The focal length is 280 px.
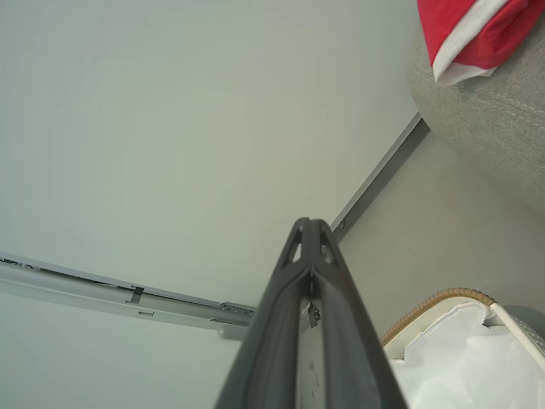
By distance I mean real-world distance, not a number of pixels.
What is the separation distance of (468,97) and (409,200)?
476 millimetres

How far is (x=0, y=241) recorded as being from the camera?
2.363ft

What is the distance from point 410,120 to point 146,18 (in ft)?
1.920

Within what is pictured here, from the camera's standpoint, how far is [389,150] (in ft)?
2.217

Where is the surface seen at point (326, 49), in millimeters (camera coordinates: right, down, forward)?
(107, -311, 544)

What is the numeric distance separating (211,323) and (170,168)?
458 millimetres

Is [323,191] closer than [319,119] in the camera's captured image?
No

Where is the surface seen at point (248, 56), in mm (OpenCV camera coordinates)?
(-47, -289, 545)

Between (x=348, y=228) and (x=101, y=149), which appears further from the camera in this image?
(x=348, y=228)

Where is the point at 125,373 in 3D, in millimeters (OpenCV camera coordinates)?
(-323, 372, 633)

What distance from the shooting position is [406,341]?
40.5 cm

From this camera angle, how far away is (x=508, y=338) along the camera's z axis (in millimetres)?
331

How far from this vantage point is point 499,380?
1.089 feet

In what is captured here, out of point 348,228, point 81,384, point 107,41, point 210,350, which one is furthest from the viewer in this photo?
point 348,228

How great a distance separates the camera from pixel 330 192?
2.405ft

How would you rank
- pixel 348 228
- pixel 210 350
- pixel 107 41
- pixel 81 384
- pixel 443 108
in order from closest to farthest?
pixel 443 108 → pixel 107 41 → pixel 81 384 → pixel 210 350 → pixel 348 228

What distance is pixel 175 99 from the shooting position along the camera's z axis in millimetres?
581

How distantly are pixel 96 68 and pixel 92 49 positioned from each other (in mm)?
32

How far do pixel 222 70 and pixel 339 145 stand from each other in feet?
1.009

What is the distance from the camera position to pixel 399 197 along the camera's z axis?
2.270 feet

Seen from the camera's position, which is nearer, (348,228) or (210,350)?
(210,350)

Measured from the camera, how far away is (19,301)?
64.2cm

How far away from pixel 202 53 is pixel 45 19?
0.264 m
